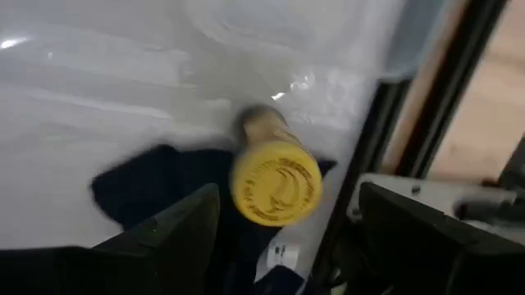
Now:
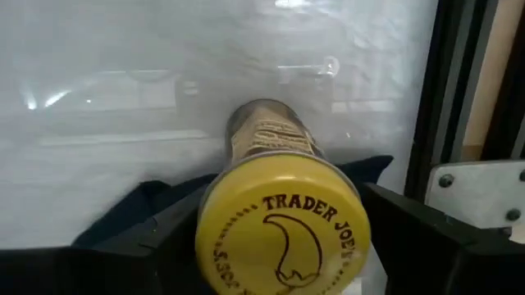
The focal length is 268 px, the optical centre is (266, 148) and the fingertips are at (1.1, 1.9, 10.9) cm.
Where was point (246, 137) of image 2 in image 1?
[263, 129]
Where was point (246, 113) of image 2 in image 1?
[258, 115]
